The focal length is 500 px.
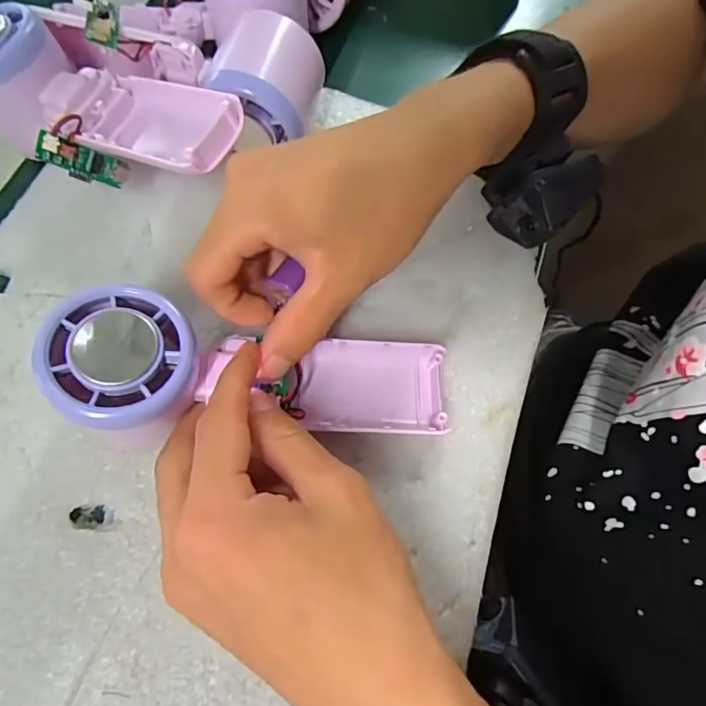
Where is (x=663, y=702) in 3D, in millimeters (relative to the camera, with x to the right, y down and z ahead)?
(135, 152, 217)

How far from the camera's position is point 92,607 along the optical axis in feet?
0.65

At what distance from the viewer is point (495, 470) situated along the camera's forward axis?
8.93 inches

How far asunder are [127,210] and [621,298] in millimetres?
820

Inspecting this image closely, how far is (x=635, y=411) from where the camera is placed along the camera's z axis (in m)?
0.24

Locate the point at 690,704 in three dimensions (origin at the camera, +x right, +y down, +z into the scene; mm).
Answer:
(137, 143, 203)

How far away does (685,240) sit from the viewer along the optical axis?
79.7 centimetres

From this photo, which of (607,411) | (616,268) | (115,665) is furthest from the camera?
(616,268)

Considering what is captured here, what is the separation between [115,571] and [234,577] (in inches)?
3.56

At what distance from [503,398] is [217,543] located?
0.15 metres

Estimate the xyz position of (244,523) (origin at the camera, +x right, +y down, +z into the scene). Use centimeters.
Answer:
(-3.3, 5.1, 14.9)

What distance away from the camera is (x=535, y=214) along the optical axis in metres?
0.23

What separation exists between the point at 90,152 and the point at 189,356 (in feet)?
0.42

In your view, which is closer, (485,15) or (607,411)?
(607,411)

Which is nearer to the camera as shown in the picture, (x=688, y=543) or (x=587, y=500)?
(x=688, y=543)

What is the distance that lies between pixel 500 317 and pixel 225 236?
0.14m

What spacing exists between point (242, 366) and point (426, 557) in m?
0.11

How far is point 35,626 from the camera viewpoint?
0.20 m

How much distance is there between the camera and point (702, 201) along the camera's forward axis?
30.17 inches

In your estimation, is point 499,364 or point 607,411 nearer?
point 499,364

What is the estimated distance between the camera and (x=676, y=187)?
30.20 inches

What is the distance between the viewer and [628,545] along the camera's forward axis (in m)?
0.22

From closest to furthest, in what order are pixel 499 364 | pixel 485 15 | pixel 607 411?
1. pixel 499 364
2. pixel 607 411
3. pixel 485 15
